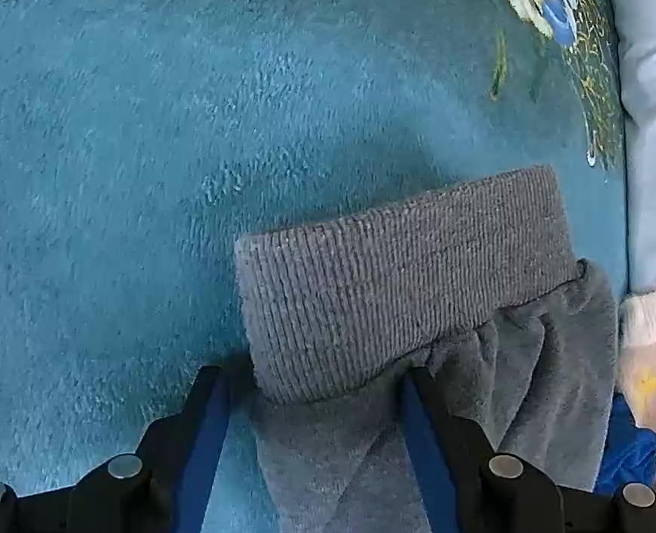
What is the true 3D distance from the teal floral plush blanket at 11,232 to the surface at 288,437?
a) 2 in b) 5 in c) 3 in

c)

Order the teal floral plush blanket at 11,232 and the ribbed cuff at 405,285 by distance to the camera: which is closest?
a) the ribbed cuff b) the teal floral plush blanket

b)

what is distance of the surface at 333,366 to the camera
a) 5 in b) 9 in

a)

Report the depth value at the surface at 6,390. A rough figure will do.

3 in

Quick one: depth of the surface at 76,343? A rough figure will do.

4 in

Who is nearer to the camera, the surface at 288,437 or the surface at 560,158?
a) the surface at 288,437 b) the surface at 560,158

a)

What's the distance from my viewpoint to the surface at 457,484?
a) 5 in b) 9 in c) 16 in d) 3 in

d)

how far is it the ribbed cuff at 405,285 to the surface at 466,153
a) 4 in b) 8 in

a)

